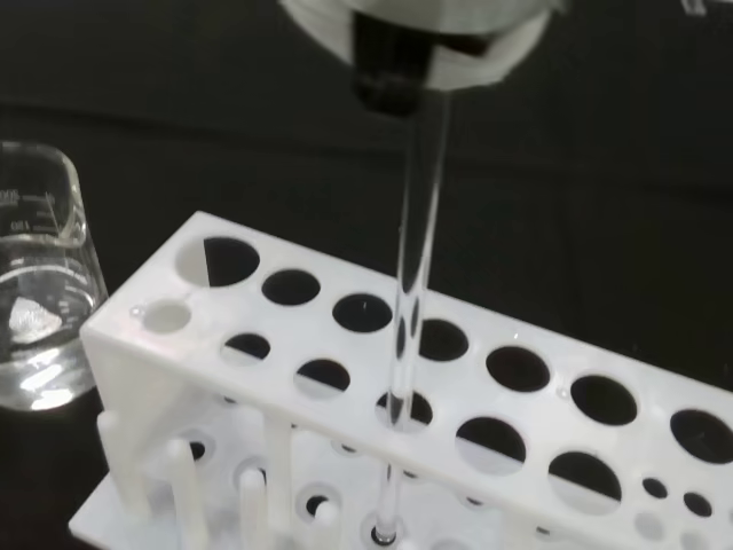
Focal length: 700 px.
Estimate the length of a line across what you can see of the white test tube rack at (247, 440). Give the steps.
Actual size ~ 20.5 cm
Opposite edges: (96, 381), (693, 381)
Size in the image = 693 - 96 = 597 px
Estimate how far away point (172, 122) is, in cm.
47.9
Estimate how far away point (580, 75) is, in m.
0.565
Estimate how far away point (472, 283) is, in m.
0.387
